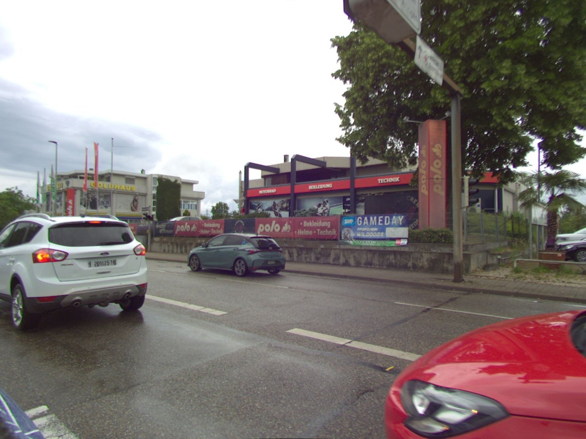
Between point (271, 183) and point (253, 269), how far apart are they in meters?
37.5

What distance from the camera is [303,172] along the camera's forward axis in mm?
45229

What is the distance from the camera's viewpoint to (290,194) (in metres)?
38.3

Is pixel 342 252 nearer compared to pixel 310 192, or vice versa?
pixel 342 252

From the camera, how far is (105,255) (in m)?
5.45

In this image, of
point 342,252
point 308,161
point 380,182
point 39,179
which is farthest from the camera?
point 39,179

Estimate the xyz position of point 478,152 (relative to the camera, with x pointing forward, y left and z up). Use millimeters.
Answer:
(19733, -10017, 3506)

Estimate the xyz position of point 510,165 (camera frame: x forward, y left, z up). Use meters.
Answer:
(18.68, -11.11, 2.68)

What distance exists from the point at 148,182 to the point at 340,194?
4998cm

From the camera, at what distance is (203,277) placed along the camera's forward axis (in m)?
11.9

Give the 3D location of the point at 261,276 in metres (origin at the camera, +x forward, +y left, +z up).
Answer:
(11.48, 1.00, -1.73)

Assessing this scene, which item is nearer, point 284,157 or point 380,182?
point 380,182

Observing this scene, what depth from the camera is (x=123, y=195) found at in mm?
69294

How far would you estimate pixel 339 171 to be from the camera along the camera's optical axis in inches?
1764

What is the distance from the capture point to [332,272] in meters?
12.8

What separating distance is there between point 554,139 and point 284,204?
92.0 feet

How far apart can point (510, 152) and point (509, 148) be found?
92cm

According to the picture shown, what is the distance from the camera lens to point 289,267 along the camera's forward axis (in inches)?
470

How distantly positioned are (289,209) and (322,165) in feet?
22.9

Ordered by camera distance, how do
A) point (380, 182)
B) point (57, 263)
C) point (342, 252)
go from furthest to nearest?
point (380, 182) → point (342, 252) → point (57, 263)

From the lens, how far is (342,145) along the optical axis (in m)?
20.1

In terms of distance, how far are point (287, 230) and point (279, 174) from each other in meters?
30.7

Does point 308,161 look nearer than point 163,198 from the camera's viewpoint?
Yes
